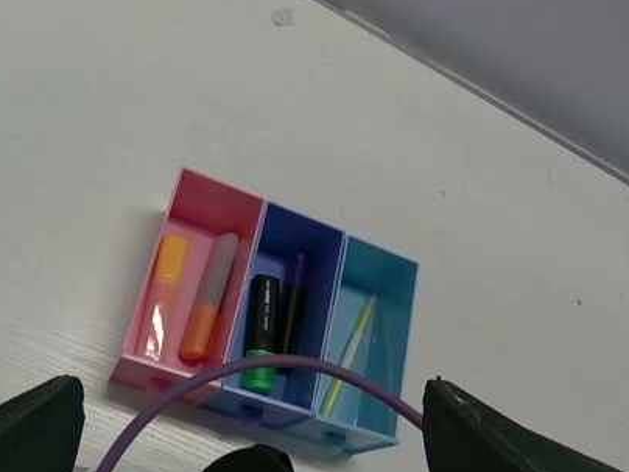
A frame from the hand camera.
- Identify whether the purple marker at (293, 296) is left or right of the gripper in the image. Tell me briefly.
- Right, that's it.
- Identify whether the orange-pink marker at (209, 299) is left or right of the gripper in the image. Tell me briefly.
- Left, that's it.
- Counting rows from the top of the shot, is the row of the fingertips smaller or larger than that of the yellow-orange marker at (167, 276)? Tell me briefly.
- The row number is larger for the fingertips.
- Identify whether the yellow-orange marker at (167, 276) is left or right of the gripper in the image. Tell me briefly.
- Left, that's it.
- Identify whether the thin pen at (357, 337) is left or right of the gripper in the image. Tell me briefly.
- Right, that's it.
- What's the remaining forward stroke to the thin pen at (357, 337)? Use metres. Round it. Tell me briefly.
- The thin pen at (357, 337): 0.27 m.
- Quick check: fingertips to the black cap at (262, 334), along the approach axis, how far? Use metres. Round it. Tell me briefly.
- Approx. 0.24 m.
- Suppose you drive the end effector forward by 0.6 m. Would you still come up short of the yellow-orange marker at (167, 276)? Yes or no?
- no
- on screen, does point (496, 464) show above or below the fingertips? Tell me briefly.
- Point (496, 464) appears below the fingertips in the picture.
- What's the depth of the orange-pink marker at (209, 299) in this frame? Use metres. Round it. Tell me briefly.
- It's about 0.52 m away.
